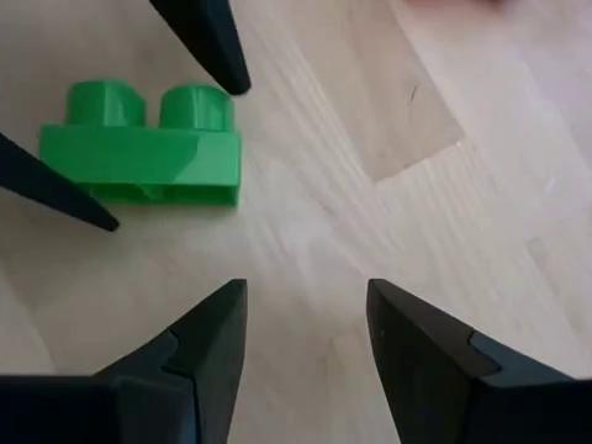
In camera coordinates, the small green block has a depth of 0.129 metres.
From one end to the other, the small green block is roughly 0.064 metres.
The real width of the small green block is roughly 0.039 metres.
